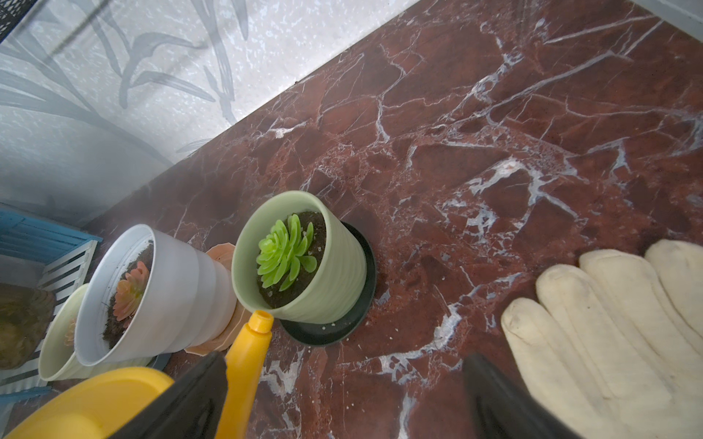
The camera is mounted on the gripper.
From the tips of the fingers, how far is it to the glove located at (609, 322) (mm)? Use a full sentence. The gap from the gripper tips to the glove located at (609, 322) is around 193mm.
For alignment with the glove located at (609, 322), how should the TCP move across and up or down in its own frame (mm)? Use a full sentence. The in-plane displacement from the gripper axis to the glove located at (609, 322) amounts to 179mm right and 44mm down.
